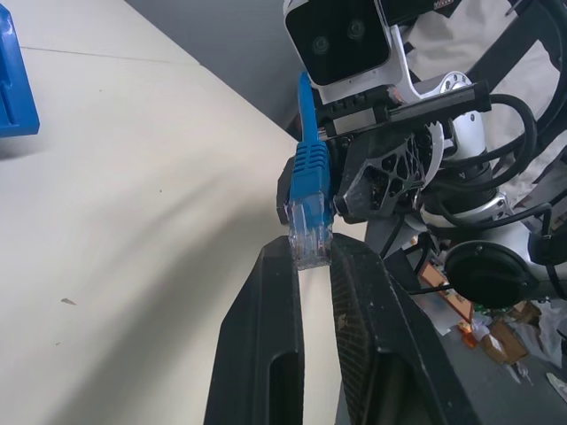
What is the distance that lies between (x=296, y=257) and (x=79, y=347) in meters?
0.14

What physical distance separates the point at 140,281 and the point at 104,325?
40 mm

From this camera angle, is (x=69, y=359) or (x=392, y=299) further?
(x=69, y=359)

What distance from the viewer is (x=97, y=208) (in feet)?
0.80

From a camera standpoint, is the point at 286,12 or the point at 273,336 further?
the point at 286,12

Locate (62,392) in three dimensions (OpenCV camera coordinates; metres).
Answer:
(-0.099, 0.080, 0.154)

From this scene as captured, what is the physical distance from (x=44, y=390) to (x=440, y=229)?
29.1 centimetres

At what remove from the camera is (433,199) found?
0.28 metres

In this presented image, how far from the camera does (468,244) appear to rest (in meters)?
0.28

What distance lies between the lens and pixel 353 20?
5.52 inches

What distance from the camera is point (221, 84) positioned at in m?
0.65

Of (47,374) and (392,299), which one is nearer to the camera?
(392,299)

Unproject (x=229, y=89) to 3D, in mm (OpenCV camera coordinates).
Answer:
(-102, -233, 653)

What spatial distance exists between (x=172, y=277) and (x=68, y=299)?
0.07 metres

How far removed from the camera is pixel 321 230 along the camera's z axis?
0.10m

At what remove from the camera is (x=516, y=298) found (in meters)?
0.27

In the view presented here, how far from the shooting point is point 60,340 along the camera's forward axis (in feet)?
0.55
